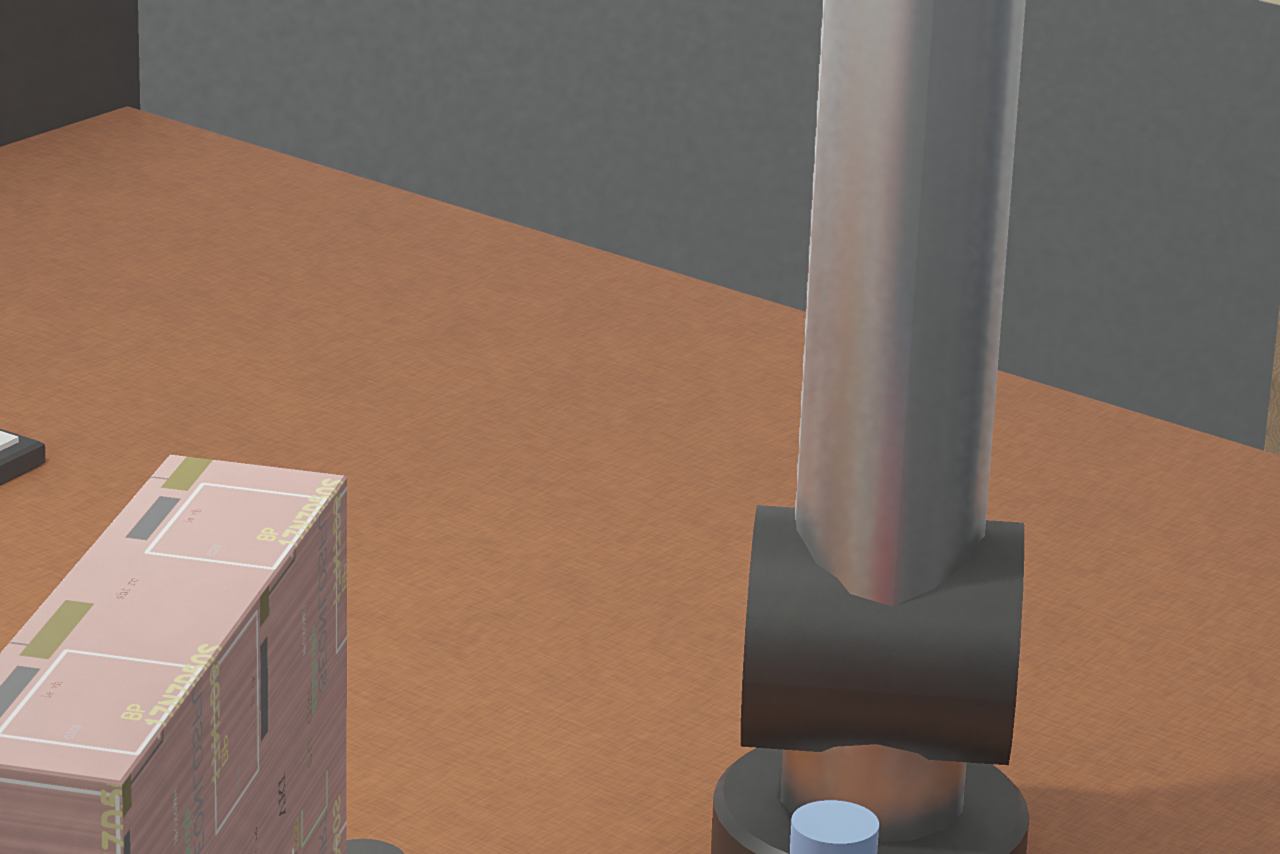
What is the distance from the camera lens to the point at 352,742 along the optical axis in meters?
1.627

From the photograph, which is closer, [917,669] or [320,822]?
[320,822]

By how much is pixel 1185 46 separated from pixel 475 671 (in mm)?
4300

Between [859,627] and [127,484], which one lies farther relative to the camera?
[127,484]

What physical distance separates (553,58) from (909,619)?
4270mm

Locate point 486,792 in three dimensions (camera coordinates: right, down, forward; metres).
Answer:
(-0.066, 0.158, 1.589)

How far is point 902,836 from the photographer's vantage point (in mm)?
1491

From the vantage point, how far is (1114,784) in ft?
5.297

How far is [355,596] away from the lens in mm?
1762

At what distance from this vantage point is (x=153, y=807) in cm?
96.3

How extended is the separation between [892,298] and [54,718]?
51.9 cm

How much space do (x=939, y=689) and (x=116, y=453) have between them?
61.0 cm

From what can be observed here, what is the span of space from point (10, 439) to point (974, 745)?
0.626m

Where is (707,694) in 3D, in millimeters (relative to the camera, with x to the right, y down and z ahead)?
(31, 122, 1681)

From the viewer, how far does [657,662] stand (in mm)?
1709

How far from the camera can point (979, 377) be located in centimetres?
142.6

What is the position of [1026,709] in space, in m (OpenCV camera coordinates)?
(0.176, 0.129, 1.677)

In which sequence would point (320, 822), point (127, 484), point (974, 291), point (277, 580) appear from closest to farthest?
point (277, 580), point (320, 822), point (974, 291), point (127, 484)

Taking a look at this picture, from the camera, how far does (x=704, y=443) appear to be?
194.6cm

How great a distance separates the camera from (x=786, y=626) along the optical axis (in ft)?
4.751

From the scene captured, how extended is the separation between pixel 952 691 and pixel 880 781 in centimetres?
5.6

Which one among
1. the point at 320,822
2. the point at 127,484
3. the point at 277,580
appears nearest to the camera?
the point at 277,580
